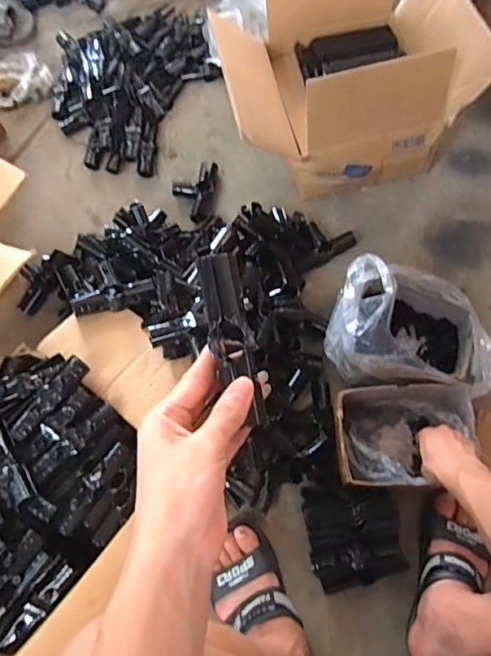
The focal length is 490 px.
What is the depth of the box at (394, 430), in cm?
77.9
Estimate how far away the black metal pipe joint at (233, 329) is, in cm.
36.7
